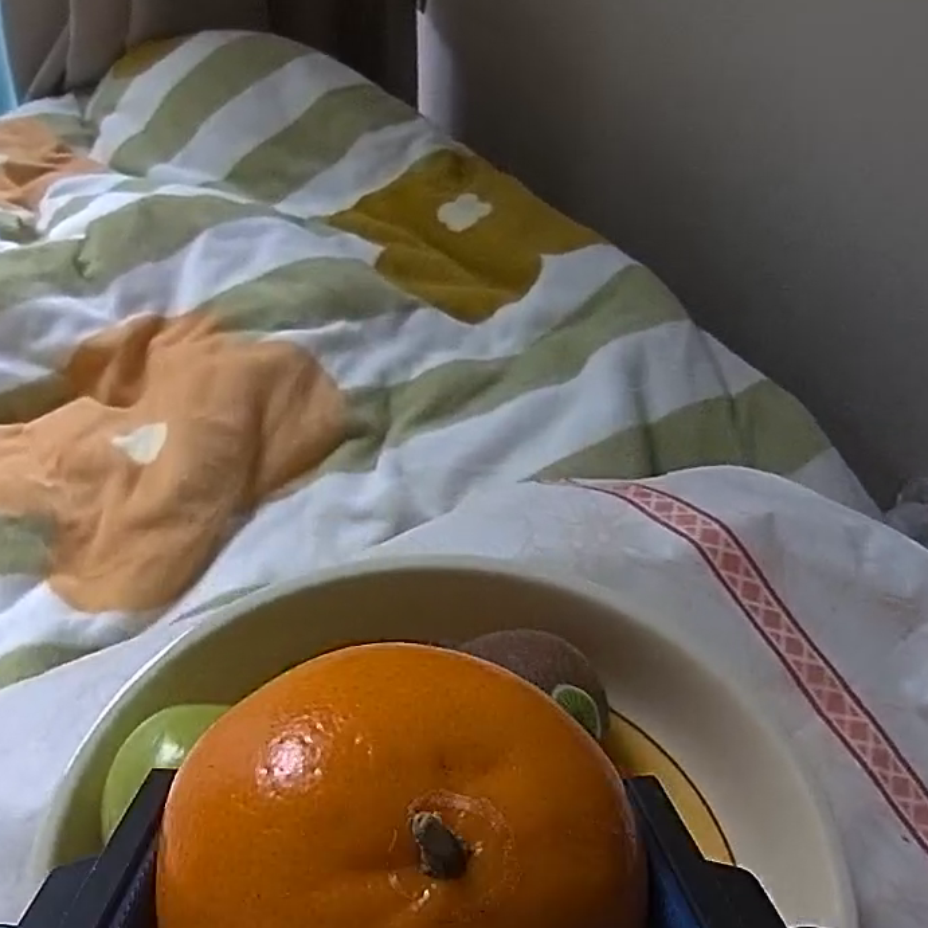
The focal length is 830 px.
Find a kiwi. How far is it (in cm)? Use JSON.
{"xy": [562, 661], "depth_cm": 20.2}
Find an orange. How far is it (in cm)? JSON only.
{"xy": [398, 861], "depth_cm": 7.5}
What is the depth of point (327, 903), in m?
0.074
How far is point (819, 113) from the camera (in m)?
0.626
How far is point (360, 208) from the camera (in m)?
0.753
